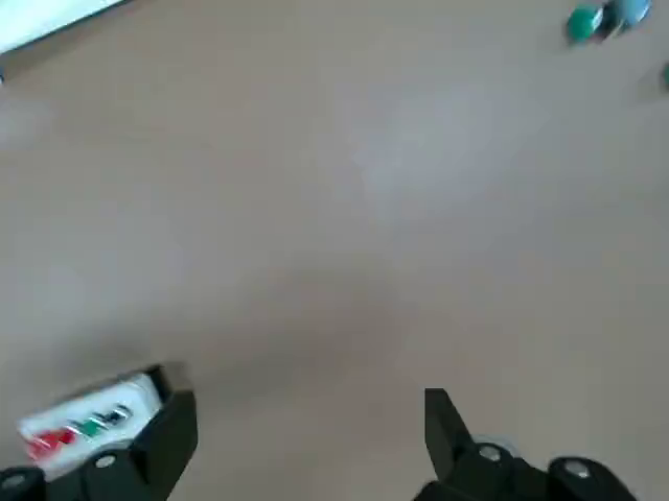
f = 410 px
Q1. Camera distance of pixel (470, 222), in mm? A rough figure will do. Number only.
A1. 522

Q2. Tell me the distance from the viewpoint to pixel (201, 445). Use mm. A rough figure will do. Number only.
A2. 574

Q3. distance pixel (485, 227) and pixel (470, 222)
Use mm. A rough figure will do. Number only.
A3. 20

